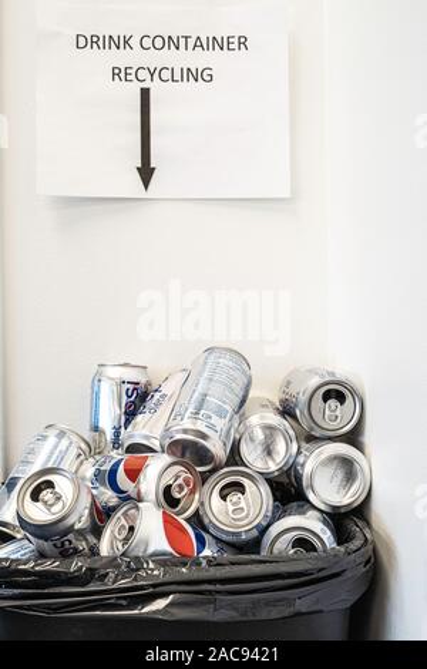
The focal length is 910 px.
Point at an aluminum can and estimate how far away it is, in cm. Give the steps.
Pixel: (155, 534)
Endpoints: (106, 527), (234, 550)
Size in pixels = √((234 − 106)² + (550 − 527)²) = 130 px
Actual size ≈ 11.6 cm
Depth = focal length × actual size / size in pixels = 910 × 11.6 / 130 = 81.2 cm
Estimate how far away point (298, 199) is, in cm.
106.1
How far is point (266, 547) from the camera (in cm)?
84.1
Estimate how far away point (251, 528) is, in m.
0.837
